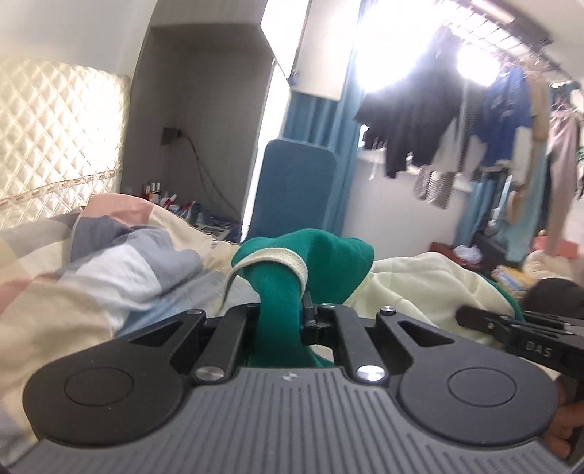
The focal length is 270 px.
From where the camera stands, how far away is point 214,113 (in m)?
1.37

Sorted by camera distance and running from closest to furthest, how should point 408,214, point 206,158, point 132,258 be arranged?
point 132,258
point 206,158
point 408,214

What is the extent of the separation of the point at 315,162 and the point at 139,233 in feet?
3.47

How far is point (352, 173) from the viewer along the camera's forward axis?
7.473ft

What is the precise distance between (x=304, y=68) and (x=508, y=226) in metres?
2.03

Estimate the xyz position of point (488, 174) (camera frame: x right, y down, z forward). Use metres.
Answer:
(1.329, -0.372, 1.477)

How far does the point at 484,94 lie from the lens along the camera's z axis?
1.36 m

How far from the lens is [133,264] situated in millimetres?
449

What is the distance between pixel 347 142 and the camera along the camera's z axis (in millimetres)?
2208

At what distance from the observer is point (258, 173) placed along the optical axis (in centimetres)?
146.9

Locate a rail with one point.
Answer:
(481, 25)

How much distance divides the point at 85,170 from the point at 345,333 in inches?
40.26

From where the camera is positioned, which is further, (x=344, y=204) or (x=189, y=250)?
(x=344, y=204)

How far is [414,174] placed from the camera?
2.26m

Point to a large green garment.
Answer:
(325, 255)

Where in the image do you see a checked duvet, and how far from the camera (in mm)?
(91, 270), 359 mm

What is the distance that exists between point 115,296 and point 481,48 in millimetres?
2376

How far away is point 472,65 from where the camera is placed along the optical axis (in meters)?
1.33

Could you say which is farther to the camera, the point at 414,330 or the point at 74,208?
the point at 74,208

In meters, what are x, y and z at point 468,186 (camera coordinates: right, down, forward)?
(1.666, -0.411, 2.194)
